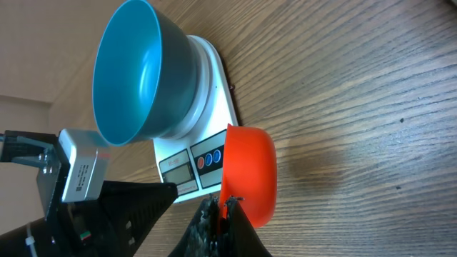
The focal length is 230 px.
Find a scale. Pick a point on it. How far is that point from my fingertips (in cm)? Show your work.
Where the fingertips would meet: at (226, 212), depth ≈ 9.5 cm
Scale: at (189, 148), depth ≈ 29.9 cm
Forward = object depth - fingertip depth = 29.9 - 9.5 = 20.4 cm
Right of the fingertips ≈ -4.7 cm
Down from the fingertips ≈ -0.7 cm
Distance = √(forward² + right² + down²) = √(20.4² + (-4.7)² + (-0.7)²) = 20.9 cm
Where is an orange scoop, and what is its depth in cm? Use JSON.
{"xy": [250, 175], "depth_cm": 12.0}
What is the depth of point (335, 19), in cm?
21.4
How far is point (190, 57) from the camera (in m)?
0.252
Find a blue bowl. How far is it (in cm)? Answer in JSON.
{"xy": [145, 70], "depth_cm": 33.7}
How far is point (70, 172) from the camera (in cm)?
14.6
